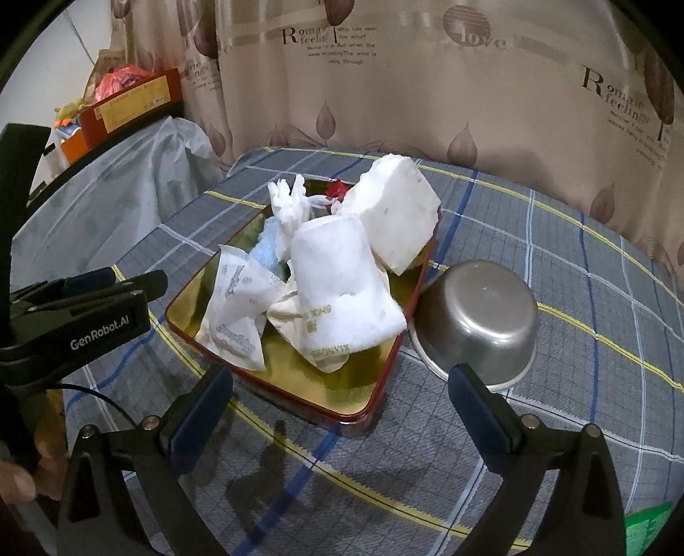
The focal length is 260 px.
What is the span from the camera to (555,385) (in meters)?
0.16

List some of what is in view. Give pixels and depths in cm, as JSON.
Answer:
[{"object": "rolled white cloth", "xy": [342, 291], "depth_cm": 14.7}, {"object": "knotted white scrap", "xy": [288, 205], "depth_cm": 17.9}, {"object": "bulky white wad", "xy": [395, 218], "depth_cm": 18.4}, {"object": "crumpled white tissue packet", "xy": [237, 312], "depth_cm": 18.6}, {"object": "shallow tin tray", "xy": [383, 374], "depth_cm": 13.7}, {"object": "steel bowl", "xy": [479, 317], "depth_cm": 16.9}]

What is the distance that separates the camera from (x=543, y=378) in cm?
16.6

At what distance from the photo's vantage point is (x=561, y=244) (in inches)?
10.73

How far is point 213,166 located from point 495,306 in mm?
896

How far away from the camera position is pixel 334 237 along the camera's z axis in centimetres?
14.6

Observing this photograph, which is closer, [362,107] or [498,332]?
[498,332]

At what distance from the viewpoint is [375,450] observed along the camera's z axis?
0.496ft

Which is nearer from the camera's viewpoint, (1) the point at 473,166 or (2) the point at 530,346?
(2) the point at 530,346

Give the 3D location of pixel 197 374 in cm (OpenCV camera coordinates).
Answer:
(-12.3, 7.2, 19.4)

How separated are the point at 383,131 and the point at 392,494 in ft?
1.70

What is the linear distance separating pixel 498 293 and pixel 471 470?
13.4 centimetres

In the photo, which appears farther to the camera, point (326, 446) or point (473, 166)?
point (473, 166)

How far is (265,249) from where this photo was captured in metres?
0.22

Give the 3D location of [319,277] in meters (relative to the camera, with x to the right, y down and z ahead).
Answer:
(-0.012, -0.007, 0.148)

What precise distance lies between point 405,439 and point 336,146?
0.54 m

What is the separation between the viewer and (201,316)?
0.714 feet

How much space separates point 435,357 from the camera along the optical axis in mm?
189
